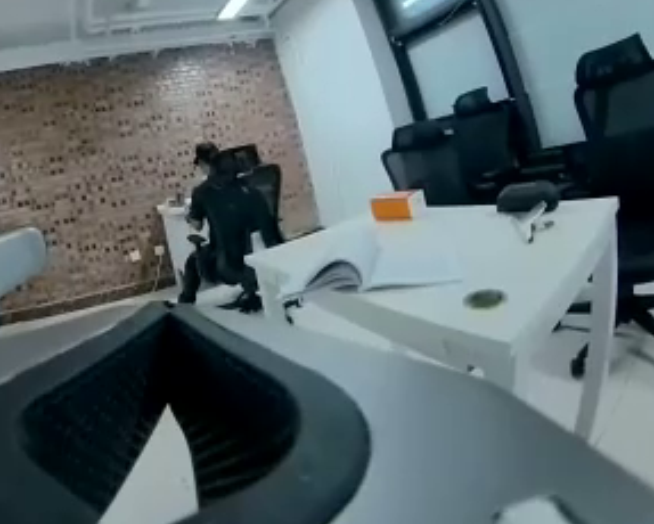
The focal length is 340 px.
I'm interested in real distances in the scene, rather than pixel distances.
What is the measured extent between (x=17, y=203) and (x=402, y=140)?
3.206 m

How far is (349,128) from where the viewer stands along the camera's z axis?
10.667ft

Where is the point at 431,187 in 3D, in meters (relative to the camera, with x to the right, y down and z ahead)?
(0.659, -0.422, 2.248)

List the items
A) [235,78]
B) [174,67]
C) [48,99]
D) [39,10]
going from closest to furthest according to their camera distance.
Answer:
[39,10], [48,99], [174,67], [235,78]

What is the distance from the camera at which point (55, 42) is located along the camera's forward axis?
6.611 feet

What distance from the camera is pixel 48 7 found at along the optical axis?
5.528ft

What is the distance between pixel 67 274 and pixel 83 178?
0.927 metres

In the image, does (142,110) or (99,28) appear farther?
(142,110)

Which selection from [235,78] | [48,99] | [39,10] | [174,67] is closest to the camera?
[39,10]

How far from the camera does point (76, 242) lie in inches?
102.16

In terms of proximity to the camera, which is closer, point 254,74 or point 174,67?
point 174,67

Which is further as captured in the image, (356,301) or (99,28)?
(99,28)

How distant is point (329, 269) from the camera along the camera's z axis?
2.386 ft

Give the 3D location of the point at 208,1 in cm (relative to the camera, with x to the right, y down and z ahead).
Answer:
(-100.0, -257.4, 264.3)

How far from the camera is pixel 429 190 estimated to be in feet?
7.381

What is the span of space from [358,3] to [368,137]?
1200mm

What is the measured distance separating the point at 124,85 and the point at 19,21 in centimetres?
124.2

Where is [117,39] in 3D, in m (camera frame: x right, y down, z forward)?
(-1.886, -2.069, 2.360)

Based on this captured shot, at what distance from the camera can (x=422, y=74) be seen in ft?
9.215

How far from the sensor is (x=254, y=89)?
11.247 ft

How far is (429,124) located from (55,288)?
10.889 feet

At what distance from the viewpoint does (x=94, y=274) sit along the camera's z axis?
108.40 inches

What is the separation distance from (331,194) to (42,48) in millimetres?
3375
